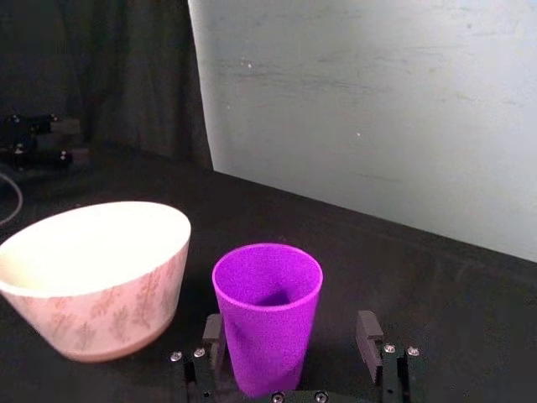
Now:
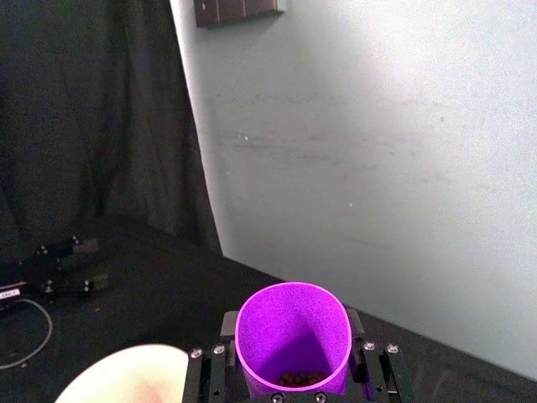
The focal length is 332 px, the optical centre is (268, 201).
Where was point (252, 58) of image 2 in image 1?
out of view
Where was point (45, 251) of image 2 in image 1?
[17, 120]
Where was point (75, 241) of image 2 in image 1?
[54, 118]
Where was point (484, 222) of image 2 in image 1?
[505, 145]
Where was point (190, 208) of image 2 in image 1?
[186, 142]
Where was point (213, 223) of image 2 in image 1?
[209, 159]
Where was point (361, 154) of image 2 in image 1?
[374, 75]
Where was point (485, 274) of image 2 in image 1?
[500, 204]
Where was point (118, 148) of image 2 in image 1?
[111, 67]
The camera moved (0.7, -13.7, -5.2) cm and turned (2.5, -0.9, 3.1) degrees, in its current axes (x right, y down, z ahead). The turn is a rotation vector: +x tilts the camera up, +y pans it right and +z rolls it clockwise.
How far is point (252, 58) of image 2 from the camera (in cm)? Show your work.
Same point in image 1: out of view, so can't triangulate
Estimated depth ≈ 83.3 cm
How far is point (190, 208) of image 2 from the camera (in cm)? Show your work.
Same point in image 1: (186, 142)
Lens distortion: small
Corrected for the turn = (186, 142) rotated by (-2.5, 0.9, -3.1) degrees = (189, 161)
Disparity in y = 161 - 208 = -47 px
Pixels from centre = 161 - 201 = -40 px
Depth = (focal length × move down - pixels from centre × move ahead) / disparity = (332 × (-13.7) - (-40) × (-5.2)) / (-47) = (-4548.4 - 208) / (-47) = -4756.4 / (-47) = 101.2 cm
